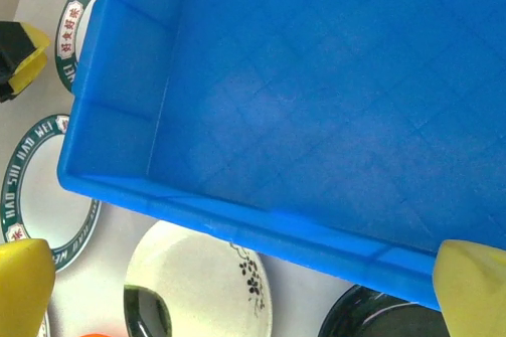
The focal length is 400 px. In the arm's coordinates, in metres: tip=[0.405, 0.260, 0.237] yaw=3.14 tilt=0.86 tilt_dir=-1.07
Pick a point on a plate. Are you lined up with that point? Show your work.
Plate: at (196, 289)
Where the gripper would land if lowered vertically: (391, 236)
Error right in the picture ≈ -0.168 m
Error up in the picture ≈ -0.048 m
Picture right, in the arm's axes = (cos(yaw), sin(yaw)) = (cos(3.14), sin(3.14)) = (-1.000, 0.002)
Picture up, in the arm's axes = (-sin(yaw), cos(yaw)) = (-0.002, -1.000)
Move = error right × picture right + error up × picture up = -0.168 × (-1.000, 0.002) + (-0.048) × (-0.002, -1.000) = (0.168, 0.048) m
Goal = tip + move = (0.405, 0.260) + (0.168, 0.048) = (0.573, 0.308) m
Distance to move = √(0.168² + 0.048²) = 0.175 m
Lined up (within 0.02 m)? 0.175 ≥ 0.02, so no
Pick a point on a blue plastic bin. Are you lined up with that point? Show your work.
Blue plastic bin: at (319, 80)
Where the gripper would land if lowered vertically: (391, 236)
Error right in the picture ≈ -0.045 m
Error up in the picture ≈ 0.122 m
Picture right, in the arm's axes = (cos(yaw), sin(yaw)) = (cos(3.14), sin(3.14)) = (-1.000, 0.002)
Picture up, in the arm's axes = (-sin(yaw), cos(yaw)) = (-0.002, -1.000)
Move = error right × picture right + error up × picture up = -0.045 × (-1.000, 0.002) + 0.122 × (-0.002, -1.000) = (0.045, -0.122) m
Goal = tip + move = (0.405, 0.260) + (0.045, -0.122) = (0.450, 0.138) m
Distance to move = √(0.045² + (-0.122)²) = 0.130 m
Lined up (within 0.02 m)? 0.130 ≥ 0.02, so no
